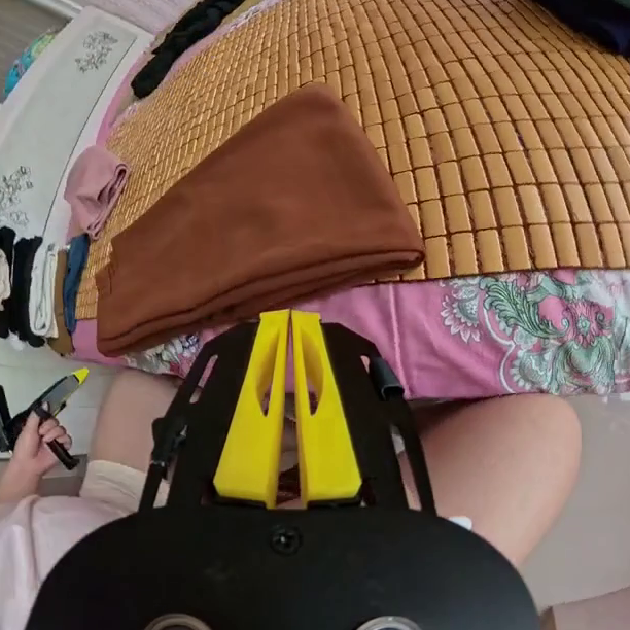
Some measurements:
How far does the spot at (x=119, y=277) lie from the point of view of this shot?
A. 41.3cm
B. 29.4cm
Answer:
A.
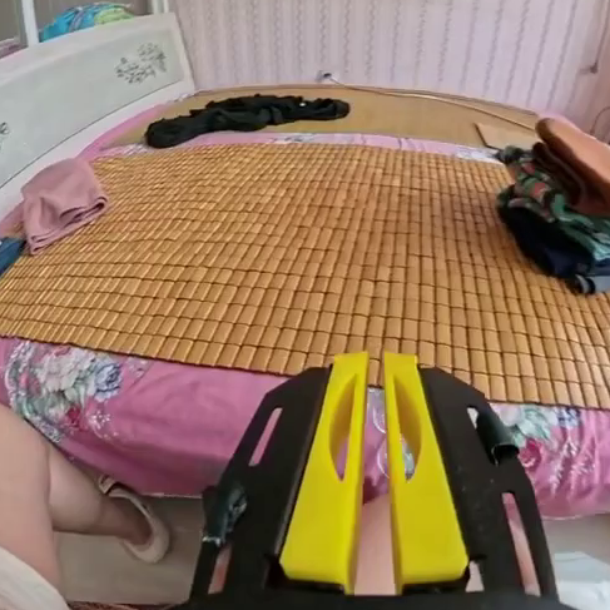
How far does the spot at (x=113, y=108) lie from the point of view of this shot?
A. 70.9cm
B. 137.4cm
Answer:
B.
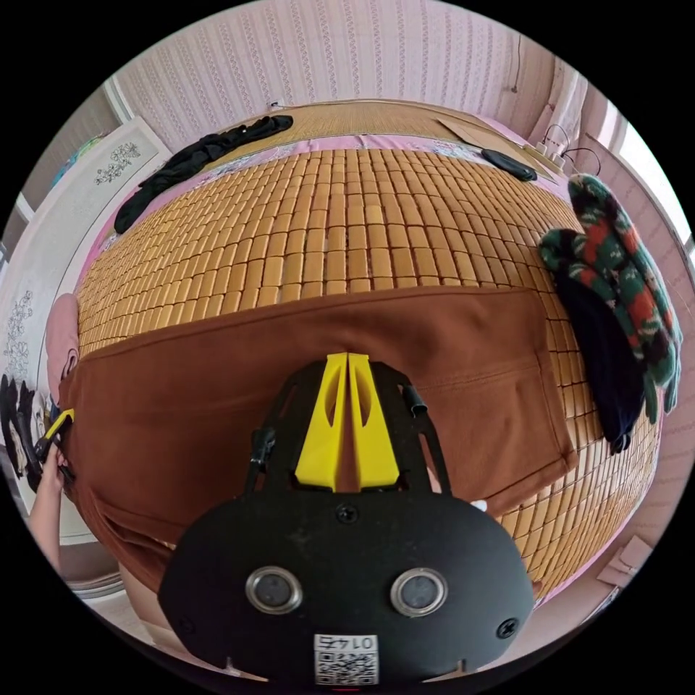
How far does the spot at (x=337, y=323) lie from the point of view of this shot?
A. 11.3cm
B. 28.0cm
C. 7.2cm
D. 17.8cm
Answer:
D.
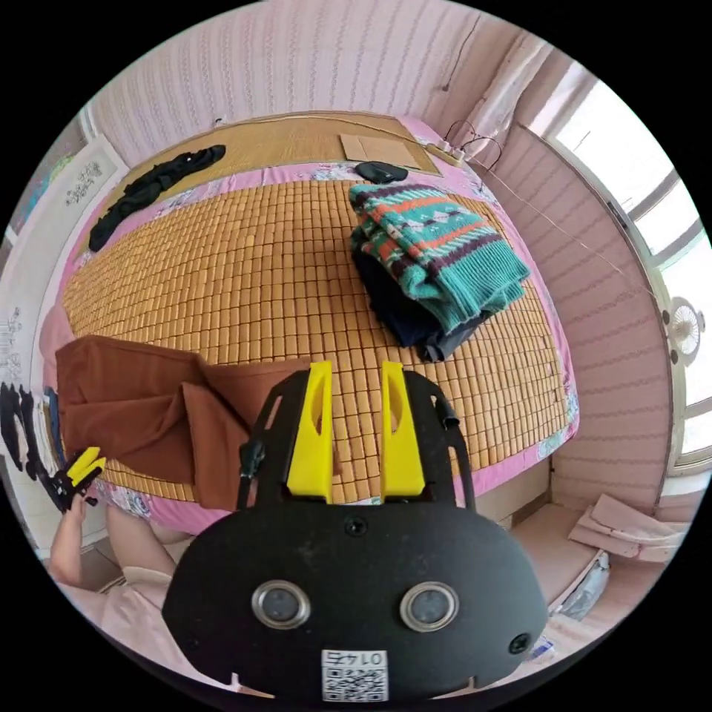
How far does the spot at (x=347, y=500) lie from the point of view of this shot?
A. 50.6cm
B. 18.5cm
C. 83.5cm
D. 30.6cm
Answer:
D.
